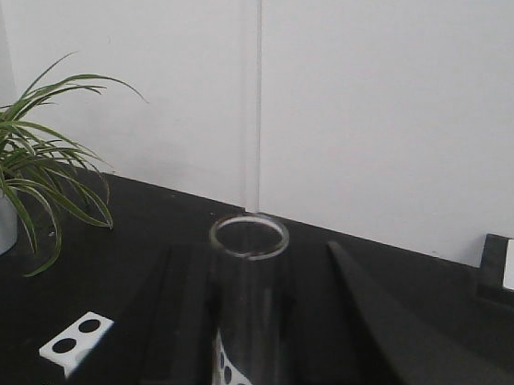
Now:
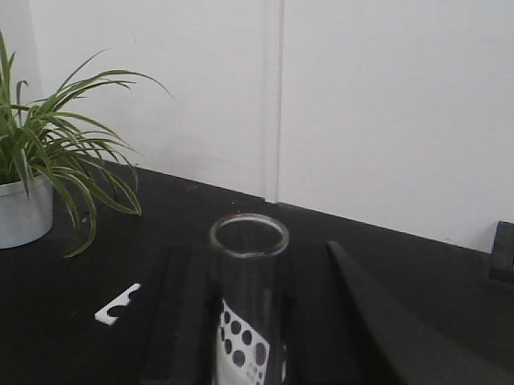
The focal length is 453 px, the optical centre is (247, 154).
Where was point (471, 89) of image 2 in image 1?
[457, 95]
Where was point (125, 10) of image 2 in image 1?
[97, 10]
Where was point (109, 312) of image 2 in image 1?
[56, 346]
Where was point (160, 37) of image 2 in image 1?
[134, 39]
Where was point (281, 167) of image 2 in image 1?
[261, 175]
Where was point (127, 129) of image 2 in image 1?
[101, 135]
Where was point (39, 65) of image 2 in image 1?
[9, 68]
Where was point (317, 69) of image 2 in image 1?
[297, 73]
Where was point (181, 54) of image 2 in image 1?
[156, 57]
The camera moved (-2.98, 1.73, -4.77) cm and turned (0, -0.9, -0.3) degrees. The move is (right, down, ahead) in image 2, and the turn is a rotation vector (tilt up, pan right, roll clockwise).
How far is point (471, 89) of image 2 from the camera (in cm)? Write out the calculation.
In image 1: (457, 95)
Lens distortion: small
With the camera's turn undone = (457, 95) rotated by (0, 0.9, 0.3) degrees = (466, 96)
Shift in y = 96 - 89 = 7 px, too small to triangulate
Estimated depth ≈ 75.7 cm
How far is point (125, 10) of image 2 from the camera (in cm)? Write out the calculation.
In image 1: (97, 10)
Lens distortion: small
With the camera's turn undone = (97, 10) rotated by (0, 0.9, 0.3) degrees = (106, 10)
Shift in x = 106 - 125 = -19 px
Pixels from centre = 106 - 247 = -141 px
Depth = (focal length × move right - pixels from centre × move ahead) / shift = (453 × (-2.98) - (-141) × (-4.77)) / (-19) = (-1349.94 - 672.57) / (-19) = -2022.51 / (-19) = 106.4 cm
